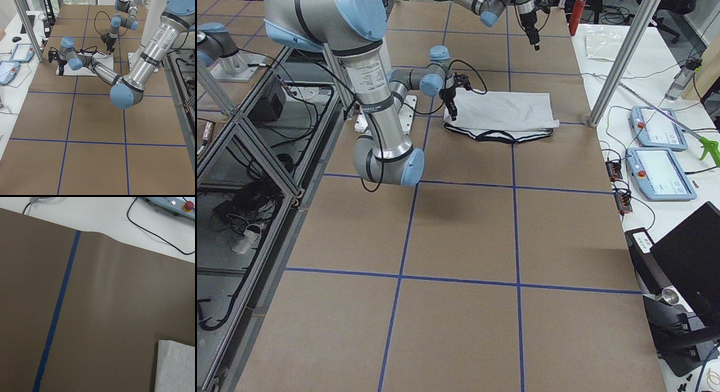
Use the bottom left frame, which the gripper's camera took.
- distance from the spot at pixel (173, 322) to the red button seen at (186, 205)? Tell me briefly.
- Roughly 437mm in a straight line.
- What's the z-distance of the spot at pixel (173, 322) from the camera? Answer in a sentence.
- I'd say 384mm.
- Camera distance of the spot at pixel (113, 316)? Tell me briefly.
- Looks like 365mm.
- What's the range from the camera to the red button seen at (186, 205)? Answer in a sentence.
- The depth is 608mm.
- From this vantage point, how far off is the spot at pixel (181, 245)? Answer in a sentence.
- It's roughly 602mm from the lens.
- How far does the camera sit from the spot at pixel (8, 285)? Answer in a sentence.
- It's roughly 350mm from the lens.
- How far into the scene is the spot at pixel (33, 282), counting from the camera? Tell me briefly.
- About 360mm.
- Assess if the spot at pixel (18, 315) is at a larger distance from the camera than the spot at pixel (6, 213).
- No
